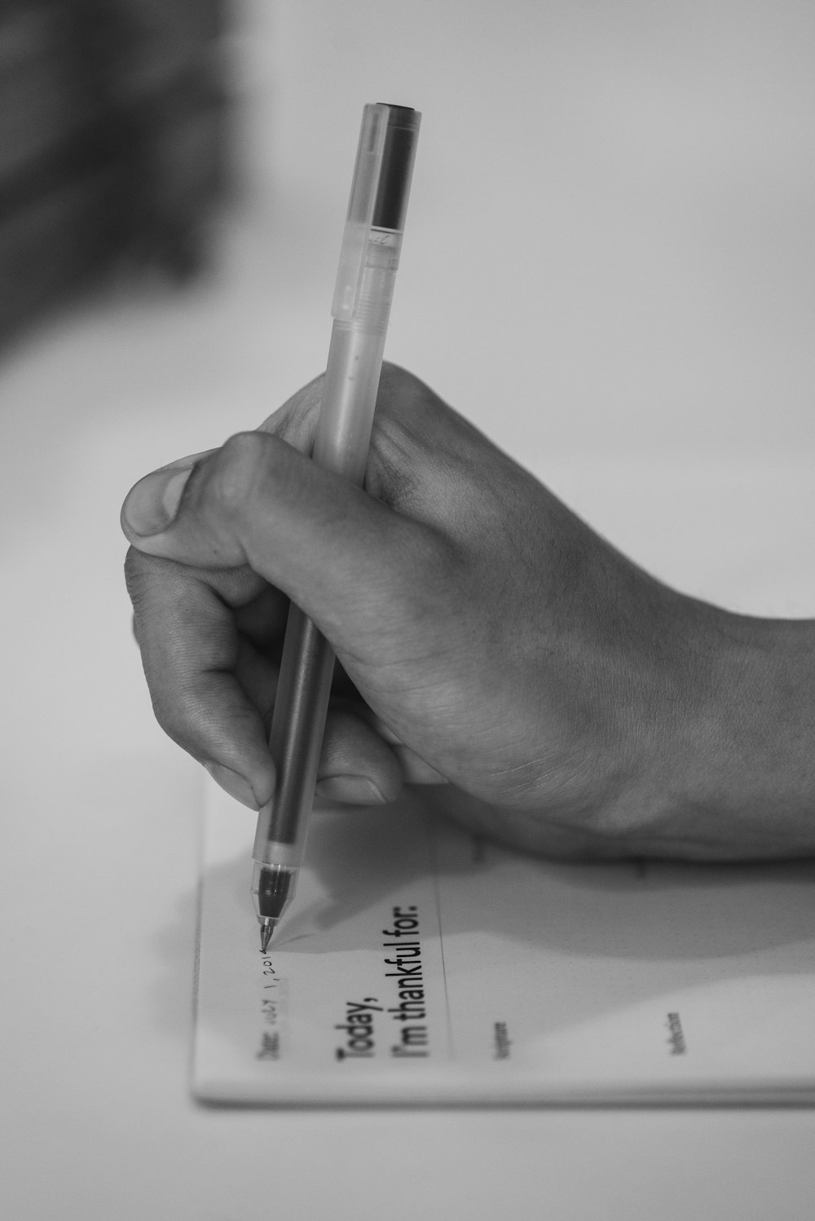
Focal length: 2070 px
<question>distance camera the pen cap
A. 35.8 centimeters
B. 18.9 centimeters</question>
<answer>A</answer>
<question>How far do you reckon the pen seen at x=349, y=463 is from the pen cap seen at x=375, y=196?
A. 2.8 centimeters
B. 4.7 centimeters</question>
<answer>B</answer>
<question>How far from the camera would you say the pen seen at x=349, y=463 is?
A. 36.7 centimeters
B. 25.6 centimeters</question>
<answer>A</answer>
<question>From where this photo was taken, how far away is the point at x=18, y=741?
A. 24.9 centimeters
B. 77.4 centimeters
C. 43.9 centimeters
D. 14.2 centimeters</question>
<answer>C</answer>
